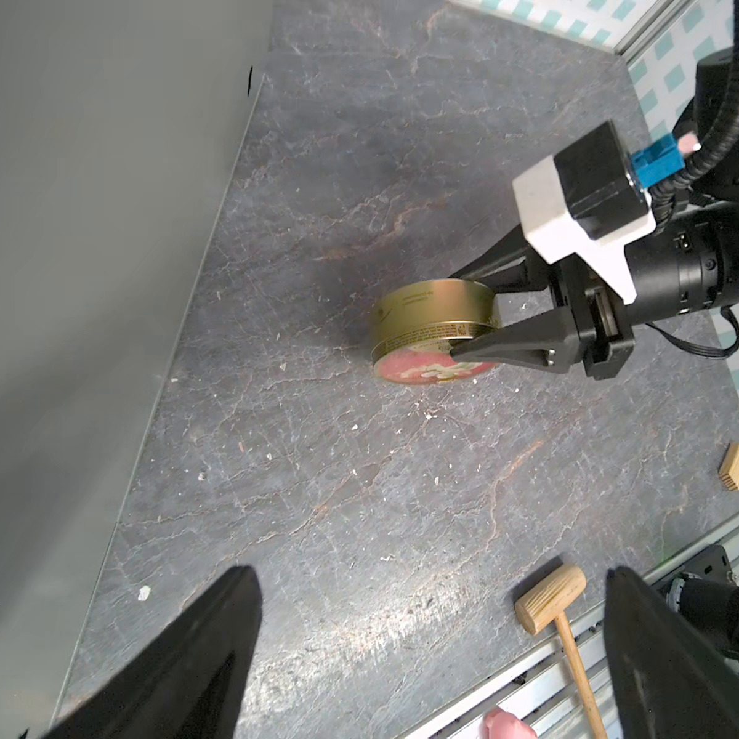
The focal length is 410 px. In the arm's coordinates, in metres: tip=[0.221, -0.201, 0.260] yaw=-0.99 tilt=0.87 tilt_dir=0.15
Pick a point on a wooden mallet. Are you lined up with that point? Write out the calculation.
Wooden mallet: at (540, 606)
Spot straight below the gripper: (273, 525)
Error right in the picture ≈ 0.227 m
Error up in the picture ≈ -0.069 m
Picture right, in the arm's axes = (cos(yaw), sin(yaw)) = (cos(-0.99), sin(-0.99)) = (0.549, -0.836)
Picture up, in the arm's axes = (-sin(yaw), cos(yaw)) = (0.836, 0.549)
Move = error right · picture right + error up · picture up = 0.227 · (0.549, -0.836) + (-0.069) · (0.836, 0.549) = (0.067, -0.228) m
Target = tip + move = (0.221, -0.201) + (0.067, -0.228) = (0.288, -0.429) m
Length of the move = √(0.067² + (-0.228)²) = 0.238 m
Lined up (within 0.02 m)? 0.238 ≥ 0.02, so no
